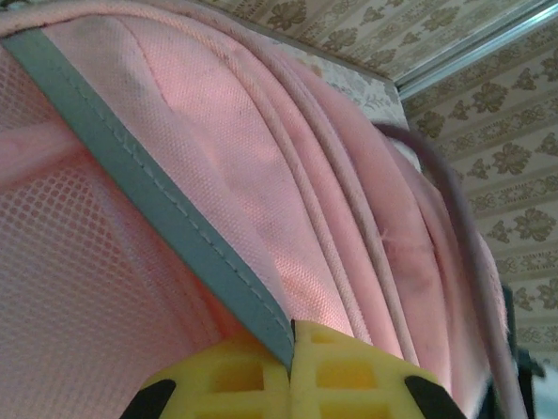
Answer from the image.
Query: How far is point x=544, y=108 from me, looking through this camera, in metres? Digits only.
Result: 0.702
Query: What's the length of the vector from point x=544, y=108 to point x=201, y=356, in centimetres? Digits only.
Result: 85.8
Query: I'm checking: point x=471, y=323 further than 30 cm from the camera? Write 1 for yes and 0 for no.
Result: 0
